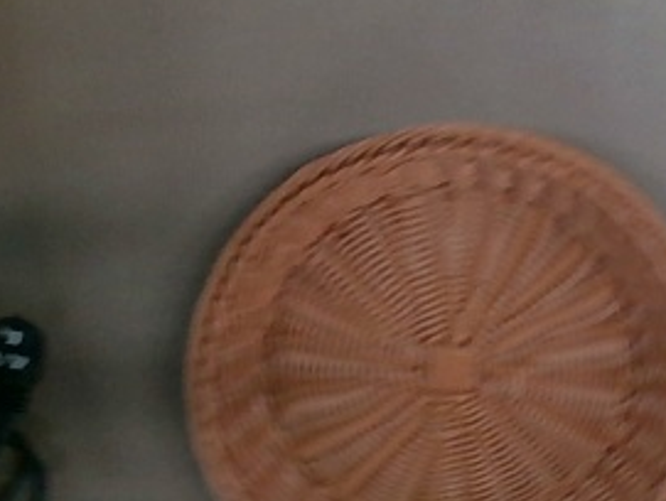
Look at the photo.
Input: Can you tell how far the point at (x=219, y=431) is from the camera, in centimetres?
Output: 55.3cm.
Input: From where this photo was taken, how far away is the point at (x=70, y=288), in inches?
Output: 23.4in.
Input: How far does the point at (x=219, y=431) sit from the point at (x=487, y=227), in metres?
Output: 0.191m.
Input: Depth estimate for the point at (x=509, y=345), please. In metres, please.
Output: 0.562m.
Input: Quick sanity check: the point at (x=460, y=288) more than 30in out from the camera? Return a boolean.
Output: False
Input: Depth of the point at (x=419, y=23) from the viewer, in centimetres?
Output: 54.0cm.
